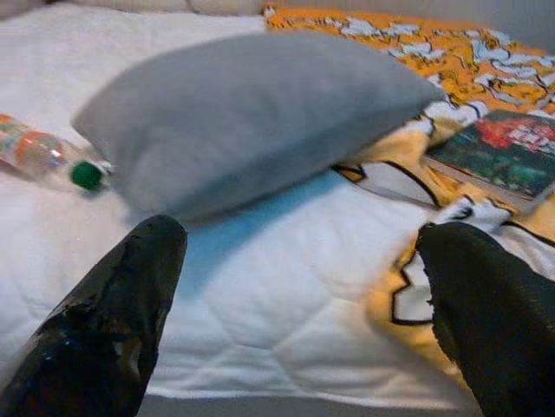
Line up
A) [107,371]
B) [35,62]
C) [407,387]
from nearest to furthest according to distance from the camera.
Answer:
1. [107,371]
2. [407,387]
3. [35,62]

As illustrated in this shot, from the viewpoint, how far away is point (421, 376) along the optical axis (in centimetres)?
32.0

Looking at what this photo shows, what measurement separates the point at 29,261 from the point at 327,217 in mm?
301

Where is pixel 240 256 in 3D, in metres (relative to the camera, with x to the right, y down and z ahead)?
(-0.036, 0.051, 0.349)

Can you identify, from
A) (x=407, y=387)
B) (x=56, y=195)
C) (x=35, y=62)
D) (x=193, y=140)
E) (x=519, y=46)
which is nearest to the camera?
(x=193, y=140)

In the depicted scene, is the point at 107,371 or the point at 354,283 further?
the point at 354,283

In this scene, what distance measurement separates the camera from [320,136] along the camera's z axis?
0.357m

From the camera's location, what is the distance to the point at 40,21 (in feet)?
2.948

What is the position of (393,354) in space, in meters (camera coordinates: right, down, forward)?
(0.104, 0.134, 0.316)

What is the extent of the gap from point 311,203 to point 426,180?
13.4 centimetres

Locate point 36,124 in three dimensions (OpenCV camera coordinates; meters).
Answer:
(-0.347, -0.116, 0.509)

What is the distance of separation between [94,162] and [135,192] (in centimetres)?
19.9

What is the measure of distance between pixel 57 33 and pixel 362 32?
2.641 ft

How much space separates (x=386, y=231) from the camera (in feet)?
1.245

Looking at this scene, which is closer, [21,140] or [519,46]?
[21,140]

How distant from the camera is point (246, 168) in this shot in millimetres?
307

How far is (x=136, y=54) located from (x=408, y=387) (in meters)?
0.802

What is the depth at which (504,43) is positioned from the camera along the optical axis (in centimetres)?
106.0

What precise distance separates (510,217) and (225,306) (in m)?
0.306

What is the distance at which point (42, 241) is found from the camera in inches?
13.90

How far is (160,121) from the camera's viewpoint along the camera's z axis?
0.928 ft

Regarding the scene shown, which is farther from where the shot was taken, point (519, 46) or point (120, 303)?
point (519, 46)

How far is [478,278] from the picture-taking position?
0.248 ft
